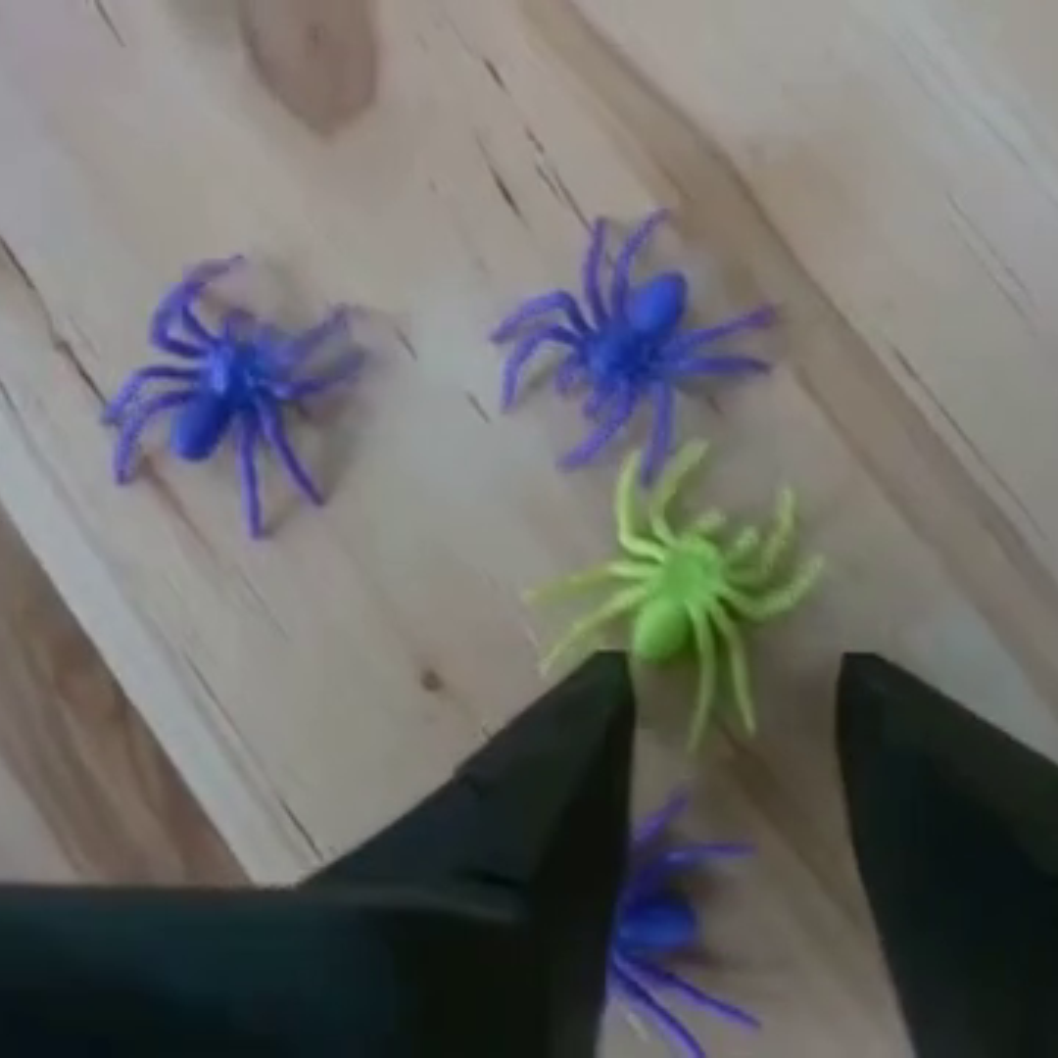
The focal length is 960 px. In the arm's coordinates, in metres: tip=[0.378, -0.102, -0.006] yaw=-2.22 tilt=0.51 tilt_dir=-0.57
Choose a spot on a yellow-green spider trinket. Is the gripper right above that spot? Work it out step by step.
Yellow-green spider trinket: pixel (706, 586)
Going straight down, the gripper lands at: (744, 702)
Error right in the image ≈ -0.004 m
Error up in the image ≈ 0.014 m
Image right, in the arm's axes = (cos(yaw), sin(yaw)) = (cos(-2.22), sin(-2.22)) = (-0.605, -0.797)
Image up, in the arm's axes = (-sin(yaw), cos(yaw)) = (0.797, -0.605)
Move = error right × image right + error up × image up = -0.004 × (-0.605, -0.797) + 0.014 × (0.797, -0.605) = (0.014, -0.005) m
New position = tip + move = (0.378, -0.102) + (0.014, -0.005) = (0.392, -0.107) m
Length of the move = √(0.014² + (-0.005)²) = 0.015 m
Lined up (within 0.02 m)? 0.015 < 0.02, so yes
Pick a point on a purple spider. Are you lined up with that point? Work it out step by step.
Purple spider: pixel (236, 380)
Going straight down, the gripper lands at: (744, 702)
Error right in the image ≈ -0.062 m
Error up in the image ≈ 0.039 m
Image right, in the arm's axes = (cos(yaw), sin(yaw)) = (cos(-2.22), sin(-2.22)) = (-0.605, -0.797)
Image up, in the arm's axes = (-sin(yaw), cos(yaw)) = (0.797, -0.605)
Move = error right × image right + error up × image up = -0.062 × (-0.605, -0.797) + 0.039 × (0.797, -0.605) = (0.069, 0.026) m
New position = tip + move = (0.378, -0.102) + (0.069, 0.026) = (0.447, -0.076) m
Length of the move = √(0.069² + 0.026²) = 0.074 m
Lined up (within 0.02 m)? 0.074 ≥ 0.02, so no
